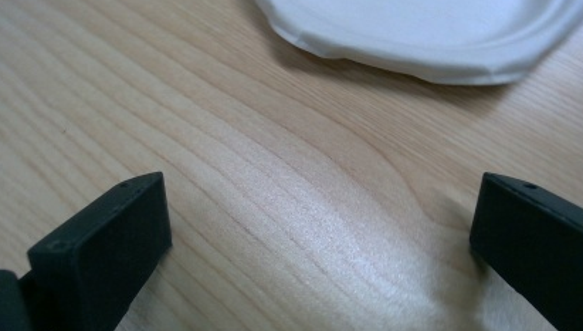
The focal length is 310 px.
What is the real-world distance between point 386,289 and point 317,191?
0.120 ft

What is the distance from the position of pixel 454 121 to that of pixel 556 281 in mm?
66

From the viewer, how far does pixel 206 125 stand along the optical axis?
0.116m

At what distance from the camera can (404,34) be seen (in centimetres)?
13.4

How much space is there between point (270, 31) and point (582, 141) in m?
0.128

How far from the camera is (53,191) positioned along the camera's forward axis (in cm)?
10.6

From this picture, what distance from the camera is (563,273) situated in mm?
62

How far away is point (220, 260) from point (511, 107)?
120 millimetres

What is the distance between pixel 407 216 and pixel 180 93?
3.78 inches

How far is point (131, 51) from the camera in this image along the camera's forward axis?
13.3cm

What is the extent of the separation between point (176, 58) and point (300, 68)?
0.172ft

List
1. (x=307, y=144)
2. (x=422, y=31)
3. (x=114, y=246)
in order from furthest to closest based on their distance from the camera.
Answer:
1. (x=422, y=31)
2. (x=307, y=144)
3. (x=114, y=246)

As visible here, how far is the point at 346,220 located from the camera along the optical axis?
0.100m

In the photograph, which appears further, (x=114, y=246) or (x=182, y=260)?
(x=182, y=260)

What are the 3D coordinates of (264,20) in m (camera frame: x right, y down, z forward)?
(-0.012, -0.066, 0.141)

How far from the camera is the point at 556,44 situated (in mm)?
131

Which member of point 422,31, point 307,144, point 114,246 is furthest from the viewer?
point 422,31

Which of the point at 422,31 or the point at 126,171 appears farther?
the point at 422,31

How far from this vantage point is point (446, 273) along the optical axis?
92mm

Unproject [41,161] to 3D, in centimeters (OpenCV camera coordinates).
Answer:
(-9.1, -0.2, 11.1)

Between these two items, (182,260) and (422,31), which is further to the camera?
(422,31)

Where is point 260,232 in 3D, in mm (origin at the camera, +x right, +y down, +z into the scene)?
(-10, 21, 99)

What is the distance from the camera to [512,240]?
72 mm
